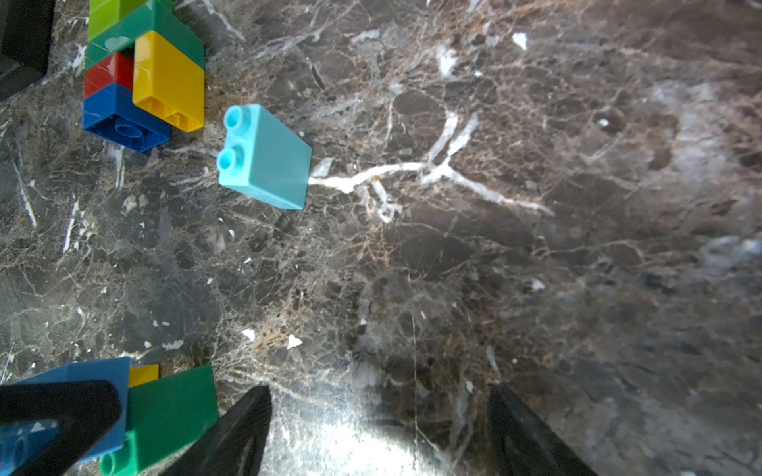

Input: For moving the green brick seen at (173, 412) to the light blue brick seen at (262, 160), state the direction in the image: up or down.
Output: Up
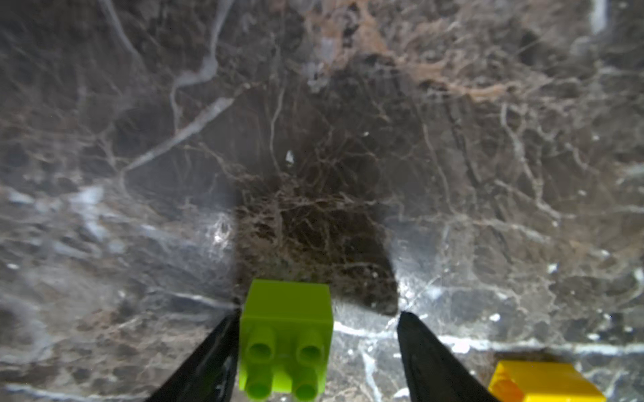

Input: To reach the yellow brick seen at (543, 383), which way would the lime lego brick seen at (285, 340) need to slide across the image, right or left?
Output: Right
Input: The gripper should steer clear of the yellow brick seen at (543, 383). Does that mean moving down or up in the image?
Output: Up
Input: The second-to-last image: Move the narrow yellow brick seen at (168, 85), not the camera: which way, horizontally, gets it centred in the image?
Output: Right
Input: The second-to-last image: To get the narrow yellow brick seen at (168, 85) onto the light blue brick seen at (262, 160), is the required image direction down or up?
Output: Down
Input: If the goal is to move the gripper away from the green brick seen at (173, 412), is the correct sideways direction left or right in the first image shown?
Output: Right
